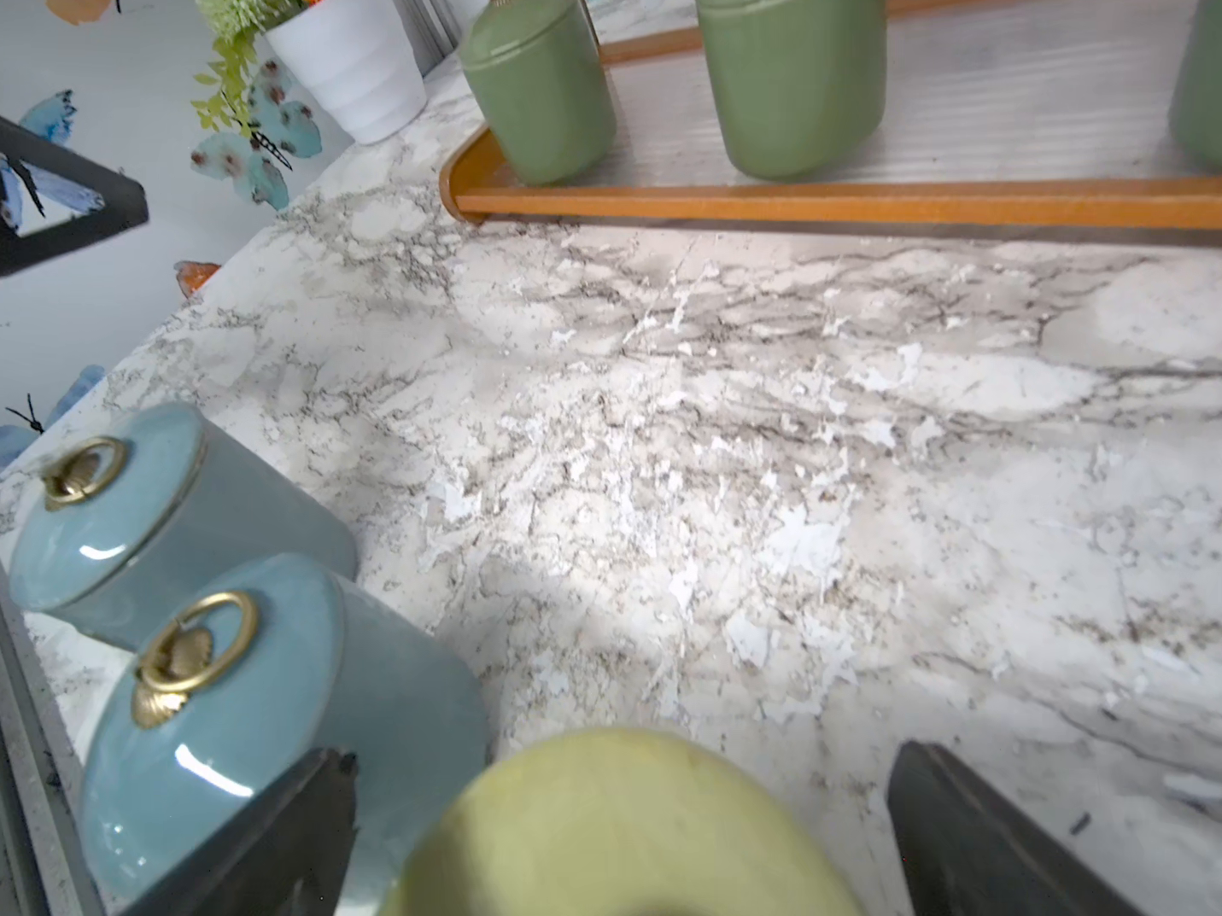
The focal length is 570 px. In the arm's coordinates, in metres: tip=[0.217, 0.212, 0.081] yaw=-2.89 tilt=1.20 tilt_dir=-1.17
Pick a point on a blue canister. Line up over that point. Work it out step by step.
Blue canister: pixel (163, 504)
Where the gripper would land: (639, 788)
Offset right in the picture: about -0.157 m
Offset up in the picture: about 0.085 m
Picture right, in the arm's axes = (cos(yaw), sin(yaw)) = (cos(-2.89), sin(-2.89)) = (-0.969, -0.249)
Picture up, in the arm's axes = (-sin(yaw), cos(yaw)) = (0.249, -0.969)
Move = offset right * picture right + offset up * picture up = -0.157 * (-0.969, -0.249) + 0.085 * (0.249, -0.969) = (0.173, -0.043) m
Target = tip + move = (0.217, 0.212) + (0.173, -0.043) = (0.390, 0.169) m
Length of the move = sqrt(0.173^2 + (-0.043)^2) = 0.178 m
Lined up before the move (within 0.02 m)? 0.178 >= 0.02, so no
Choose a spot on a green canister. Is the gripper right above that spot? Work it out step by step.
Green canister: pixel (533, 70)
Where the gripper would land: (639, 788)
Offset right in the picture: about -0.046 m
Offset up in the picture: about 0.319 m
Picture right, in the arm's axes = (cos(yaw), sin(yaw)) = (cos(-2.89), sin(-2.89)) = (-0.969, -0.249)
Picture up, in the arm's axes = (-sin(yaw), cos(yaw)) = (0.249, -0.969)
Move = offset right * picture right + offset up * picture up = -0.046 * (-0.969, -0.249) + 0.319 * (0.249, -0.969) = (0.124, -0.298) m
Target = tip + move = (0.217, 0.212) + (0.124, -0.298) = (0.341, -0.086) m
Length of the move = sqrt(0.124^2 + (-0.298)^2) = 0.323 m
Lined up (within 0.02 m)? 0.323 >= 0.02, so no
